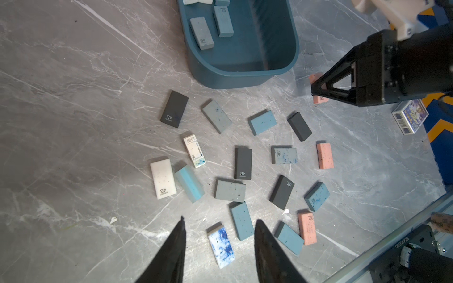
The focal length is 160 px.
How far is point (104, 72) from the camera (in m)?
0.211
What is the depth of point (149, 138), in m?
0.216
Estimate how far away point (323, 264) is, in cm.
26.8
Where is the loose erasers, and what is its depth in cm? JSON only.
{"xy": [242, 162], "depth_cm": 24.0}
